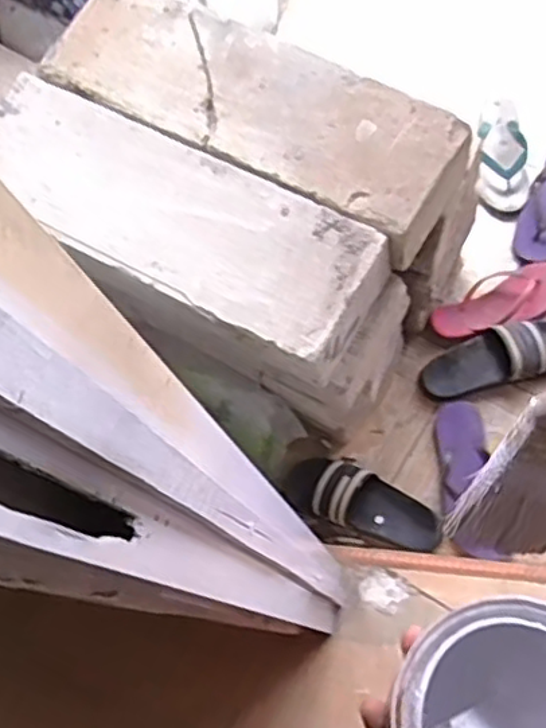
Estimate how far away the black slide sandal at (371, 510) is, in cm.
125.3
